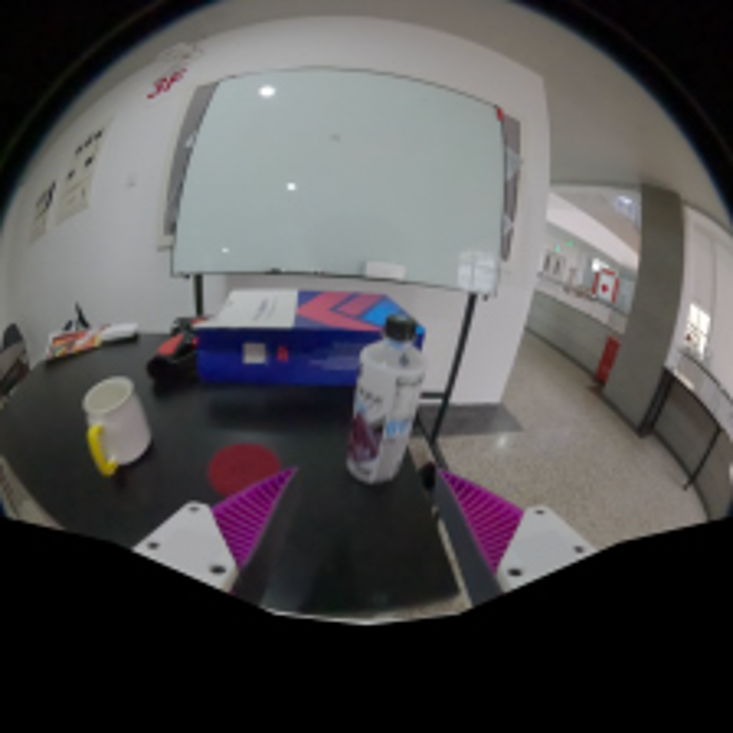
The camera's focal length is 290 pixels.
Input: Let me know whether the bottle exceeds 10 cm in width. Yes or no?
Output: no
Input: Who is nearer to the camera, the colourful box or the bottle? Tell me briefly.
Output: That's the bottle.
